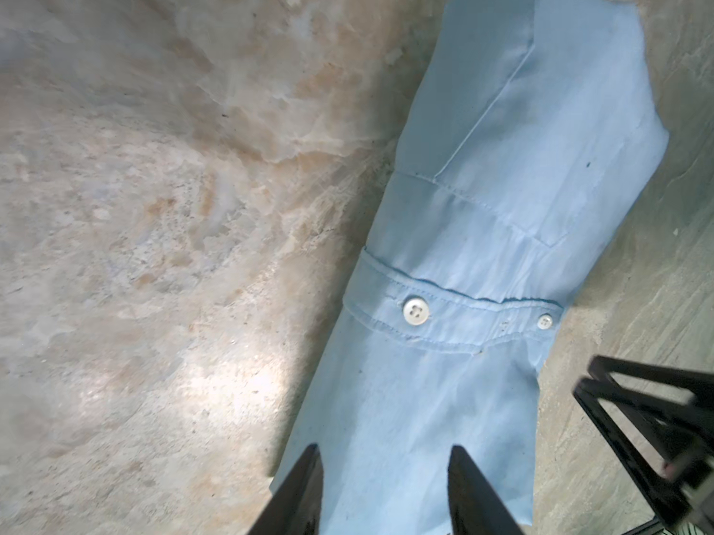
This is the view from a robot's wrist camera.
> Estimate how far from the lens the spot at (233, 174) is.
The depth is 16.2 centimeters.
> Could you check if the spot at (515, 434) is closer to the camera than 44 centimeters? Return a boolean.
true
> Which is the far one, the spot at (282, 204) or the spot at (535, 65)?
Probably the spot at (282, 204).
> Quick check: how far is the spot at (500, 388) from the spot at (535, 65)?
Somewhere around 16.7 centimeters.
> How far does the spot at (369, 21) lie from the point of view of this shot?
It's 16.4 centimeters away.
